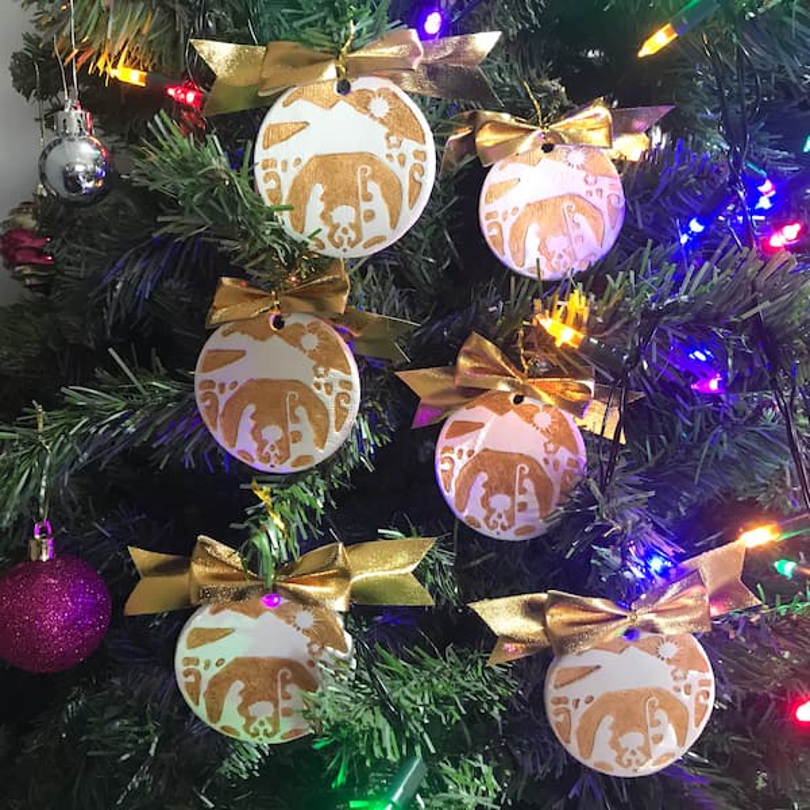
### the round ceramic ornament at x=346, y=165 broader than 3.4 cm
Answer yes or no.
Yes

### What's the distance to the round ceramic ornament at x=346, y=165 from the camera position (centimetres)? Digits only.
47

